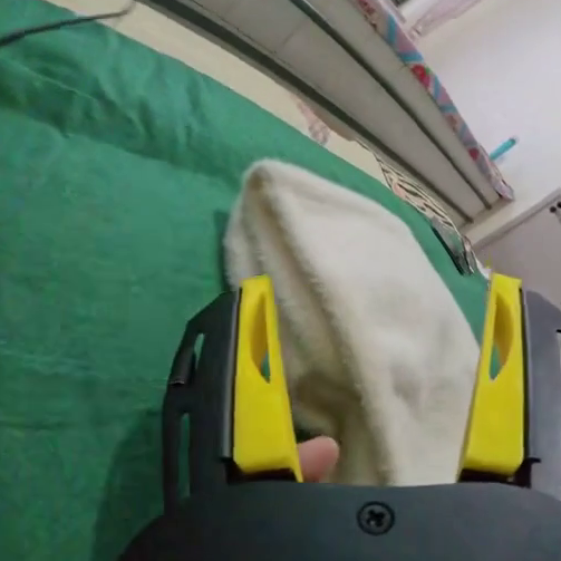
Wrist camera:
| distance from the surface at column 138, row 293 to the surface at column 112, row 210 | 8 centimetres. |
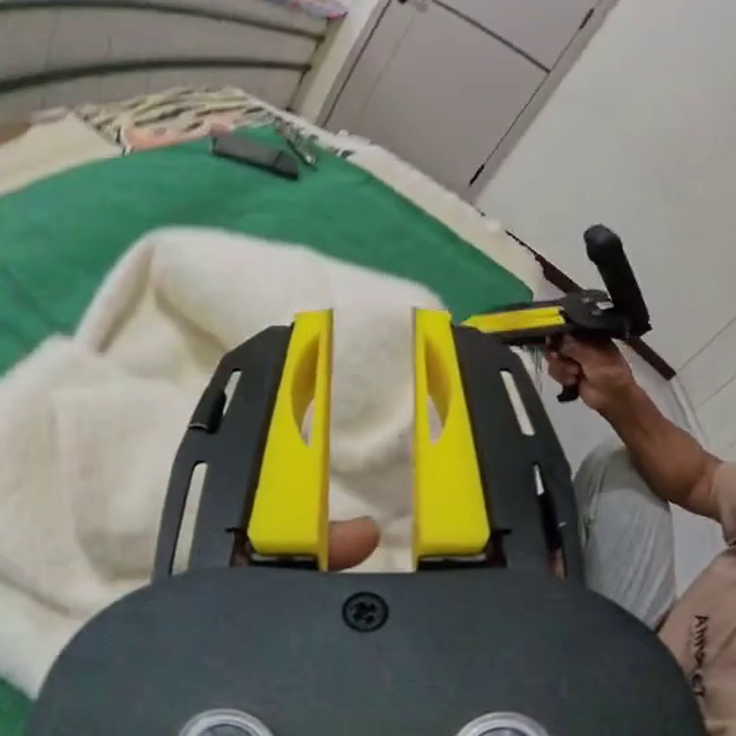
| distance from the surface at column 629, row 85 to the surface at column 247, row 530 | 242 centimetres. |
